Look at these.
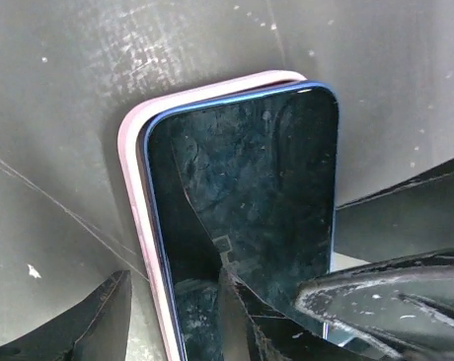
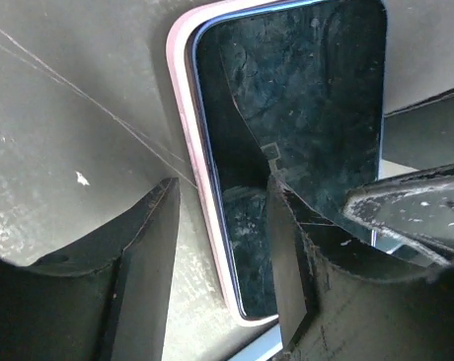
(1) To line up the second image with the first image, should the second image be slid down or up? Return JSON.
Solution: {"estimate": "down"}
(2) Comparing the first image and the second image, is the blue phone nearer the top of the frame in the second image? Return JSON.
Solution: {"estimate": "yes"}
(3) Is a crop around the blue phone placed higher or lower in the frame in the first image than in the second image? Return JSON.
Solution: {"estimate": "lower"}
